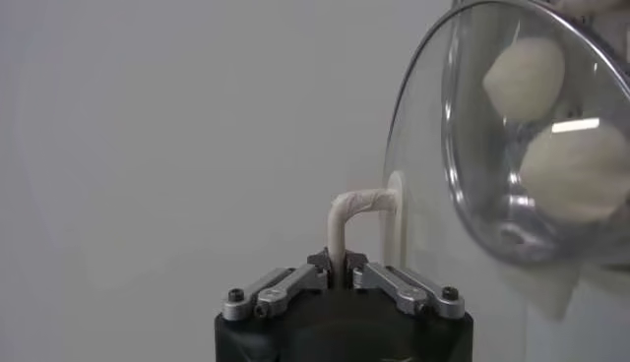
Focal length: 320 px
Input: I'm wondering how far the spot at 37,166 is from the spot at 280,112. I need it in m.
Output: 0.418
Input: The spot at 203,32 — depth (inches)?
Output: 21.3
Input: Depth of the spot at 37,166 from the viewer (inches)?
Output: 21.3
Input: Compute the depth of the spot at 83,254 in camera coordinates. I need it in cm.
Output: 54.8
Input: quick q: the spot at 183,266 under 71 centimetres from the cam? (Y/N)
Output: Y
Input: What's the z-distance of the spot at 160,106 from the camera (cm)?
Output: 54.3
